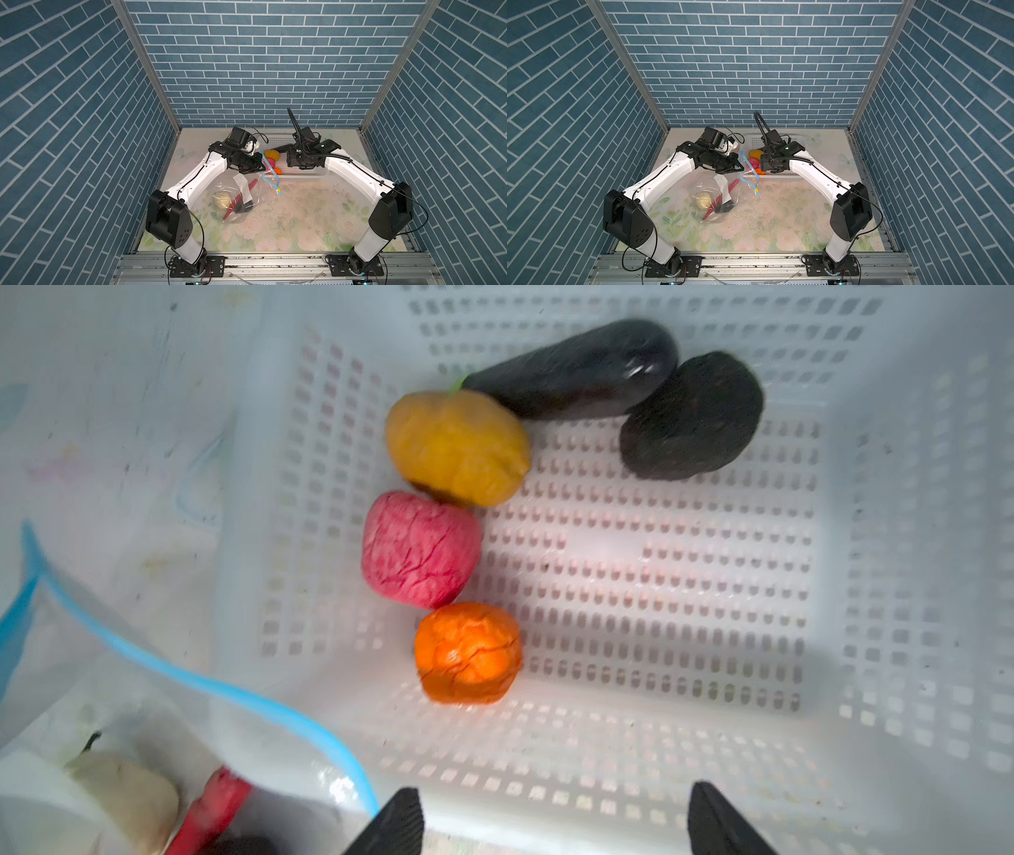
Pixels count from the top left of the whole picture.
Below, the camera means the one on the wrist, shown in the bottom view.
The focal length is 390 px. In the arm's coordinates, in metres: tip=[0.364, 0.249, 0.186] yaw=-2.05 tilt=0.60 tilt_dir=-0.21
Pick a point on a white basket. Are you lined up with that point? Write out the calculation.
White basket: at (949, 519)
Where the gripper would land if it went straight down: (590, 691)
Error right in the picture ≈ 0.169 m
Error up in the picture ≈ 0.085 m
Picture right, in the arm's axes = (cos(yaw), sin(yaw)) = (cos(-2.05), sin(-2.05)) = (-0.461, -0.887)
Picture up, in the arm's axes = (-sin(yaw), cos(yaw)) = (0.887, -0.461)
Move = error right × picture right + error up × picture up = 0.169 × (-0.461, -0.887) + 0.085 × (0.887, -0.461) = (-0.003, -0.189) m
Goal = tip + move = (0.364, 0.249) + (-0.003, -0.189) = (0.361, 0.060) m
Distance to move = √((-0.003)² + (-0.189)²) = 0.189 m
Lined up (within 0.02 m)? 0.189 ≥ 0.02, so no
